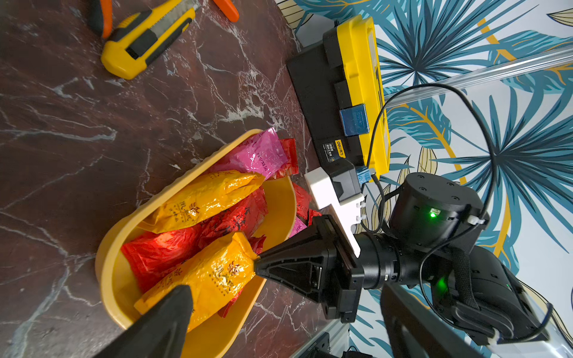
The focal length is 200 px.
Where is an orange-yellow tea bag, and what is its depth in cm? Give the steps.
Position in the image: (218, 271)
Edges: (183, 262), (219, 308)
Apparent size = √((219 - 183)² + (308 - 262)²) = 58 px
Actual size ≈ 5.4 cm
Depth = focal length · actual size / apparent size = 200 · 5.4 / 58 = 18.6 cm
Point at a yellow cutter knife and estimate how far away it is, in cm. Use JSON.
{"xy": [150, 30], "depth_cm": 20.8}
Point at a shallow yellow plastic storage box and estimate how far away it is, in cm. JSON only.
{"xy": [209, 339], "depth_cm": 21.0}
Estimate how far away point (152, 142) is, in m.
0.222
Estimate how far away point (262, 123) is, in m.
0.387
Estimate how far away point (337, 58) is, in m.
0.406
